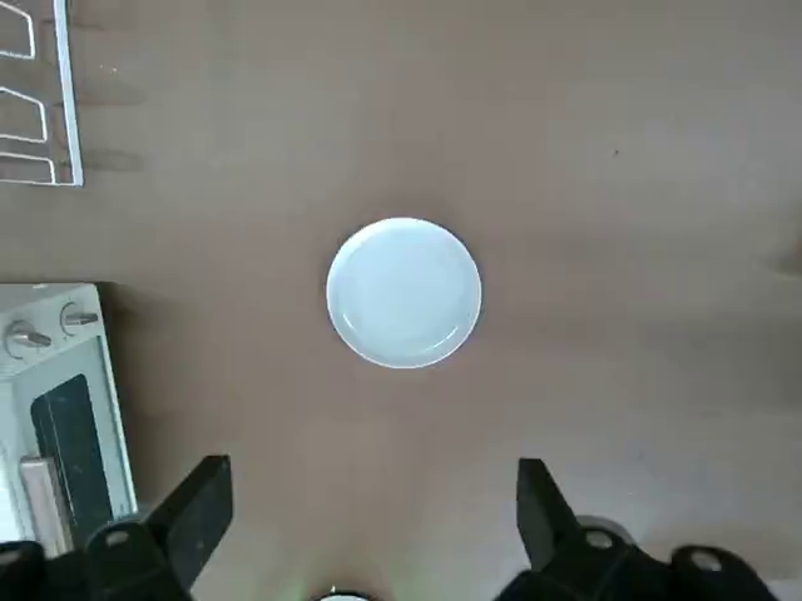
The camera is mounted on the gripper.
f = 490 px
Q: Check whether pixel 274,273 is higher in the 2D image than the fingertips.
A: Yes.
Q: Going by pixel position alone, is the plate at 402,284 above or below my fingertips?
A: Above.
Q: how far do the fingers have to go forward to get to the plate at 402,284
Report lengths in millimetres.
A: Approximately 442 mm.
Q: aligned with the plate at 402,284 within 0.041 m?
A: yes
